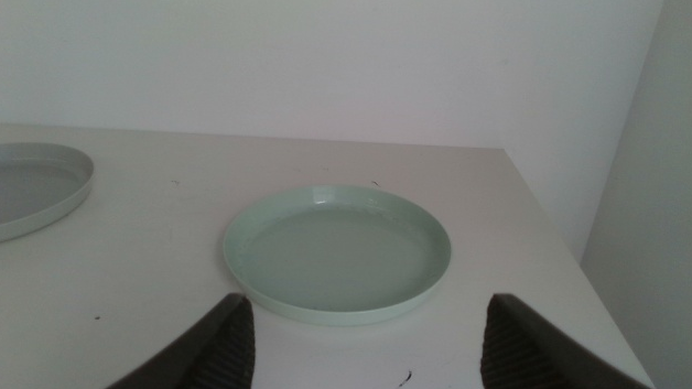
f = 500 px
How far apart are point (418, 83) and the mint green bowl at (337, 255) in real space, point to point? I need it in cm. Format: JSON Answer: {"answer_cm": 28.5}
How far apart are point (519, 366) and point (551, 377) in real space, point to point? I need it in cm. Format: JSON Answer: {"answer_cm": 1.3}
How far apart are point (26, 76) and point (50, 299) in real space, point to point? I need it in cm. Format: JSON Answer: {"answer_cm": 38.6}
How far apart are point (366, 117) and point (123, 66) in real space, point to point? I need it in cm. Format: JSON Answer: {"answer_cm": 30.4}
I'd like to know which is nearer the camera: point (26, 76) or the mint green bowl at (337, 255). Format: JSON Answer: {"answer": "mint green bowl at (337, 255)"}
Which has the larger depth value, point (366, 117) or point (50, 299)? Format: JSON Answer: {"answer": "point (366, 117)"}
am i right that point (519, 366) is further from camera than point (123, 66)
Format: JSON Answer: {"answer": false}
